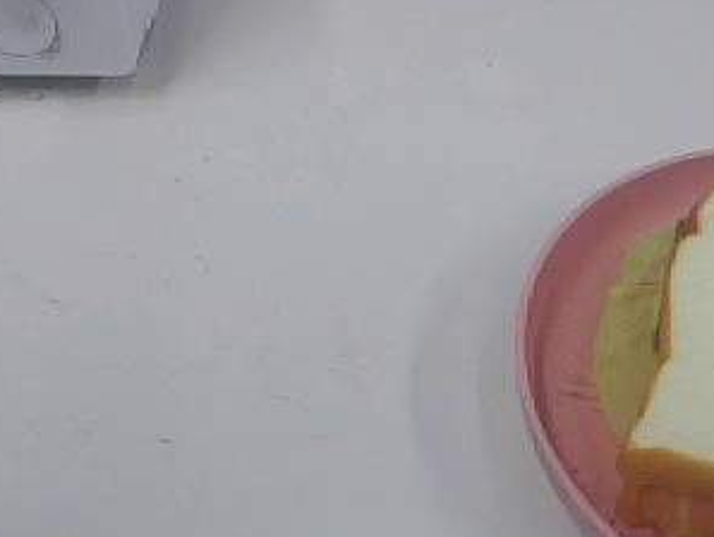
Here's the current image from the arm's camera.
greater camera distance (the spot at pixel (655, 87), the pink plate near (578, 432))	spot at pixel (655, 87)
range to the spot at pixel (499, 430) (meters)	0.420
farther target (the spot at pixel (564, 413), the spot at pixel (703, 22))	spot at pixel (703, 22)
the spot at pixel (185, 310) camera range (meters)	0.463
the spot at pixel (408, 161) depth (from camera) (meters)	0.516
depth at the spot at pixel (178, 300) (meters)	0.466
